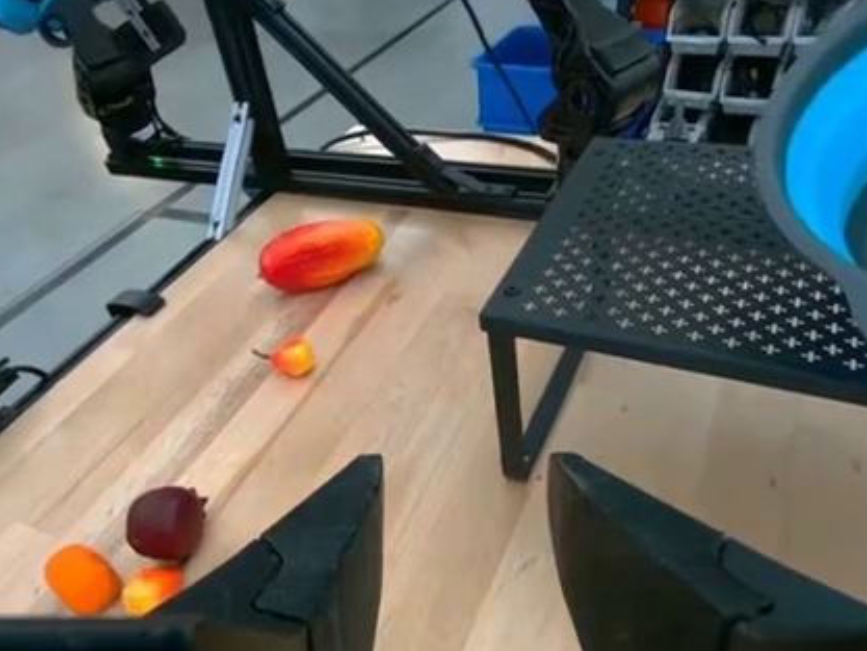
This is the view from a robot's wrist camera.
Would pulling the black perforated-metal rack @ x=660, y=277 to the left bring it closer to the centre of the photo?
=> Yes
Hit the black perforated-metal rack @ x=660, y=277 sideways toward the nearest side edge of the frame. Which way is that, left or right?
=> Right
